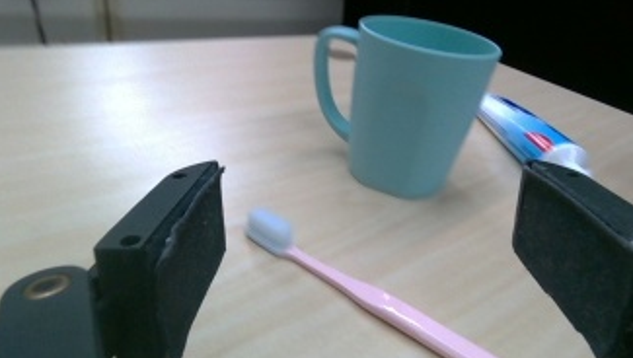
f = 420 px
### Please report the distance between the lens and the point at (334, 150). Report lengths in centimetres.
32.5

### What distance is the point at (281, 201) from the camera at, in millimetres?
262

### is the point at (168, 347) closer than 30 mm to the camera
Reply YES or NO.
NO

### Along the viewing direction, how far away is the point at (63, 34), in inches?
49.7

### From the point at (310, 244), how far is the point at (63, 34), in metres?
1.364

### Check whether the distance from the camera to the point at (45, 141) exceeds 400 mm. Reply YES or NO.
NO

